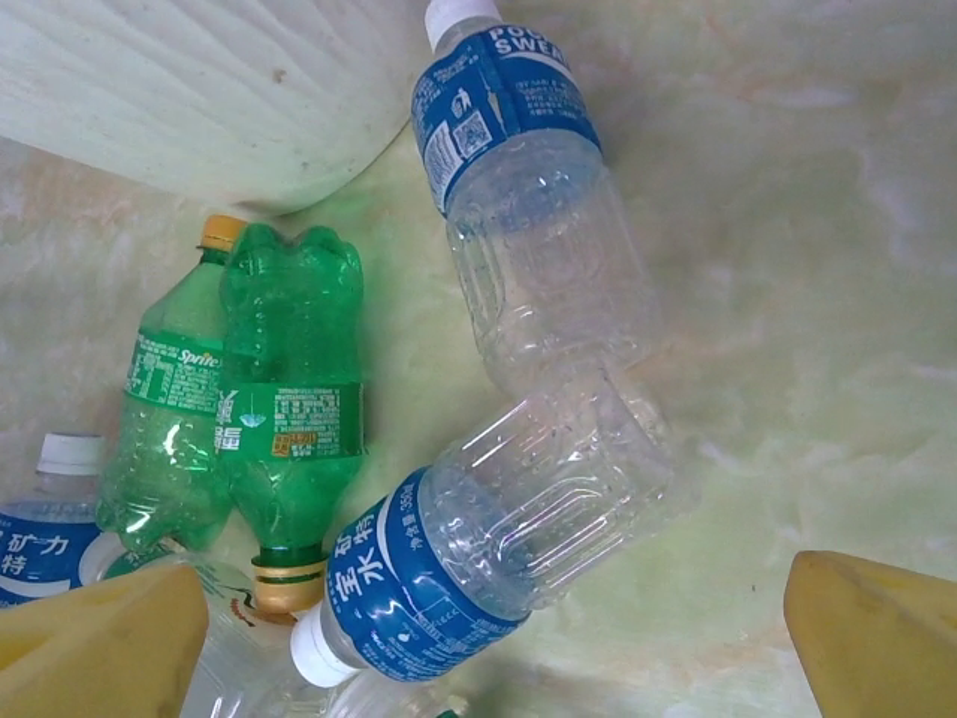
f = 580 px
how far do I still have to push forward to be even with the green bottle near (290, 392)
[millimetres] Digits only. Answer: 135
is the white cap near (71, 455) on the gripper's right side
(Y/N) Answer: N
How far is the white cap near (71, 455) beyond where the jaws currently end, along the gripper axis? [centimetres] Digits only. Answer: 19.7
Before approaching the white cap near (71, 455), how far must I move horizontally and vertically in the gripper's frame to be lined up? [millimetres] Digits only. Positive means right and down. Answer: [-229, 109]
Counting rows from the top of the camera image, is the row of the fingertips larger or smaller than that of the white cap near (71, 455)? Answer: larger
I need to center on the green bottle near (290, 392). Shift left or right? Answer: left
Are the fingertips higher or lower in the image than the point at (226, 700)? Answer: higher
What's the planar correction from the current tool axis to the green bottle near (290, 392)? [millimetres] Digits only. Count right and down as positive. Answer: [-78, 37]
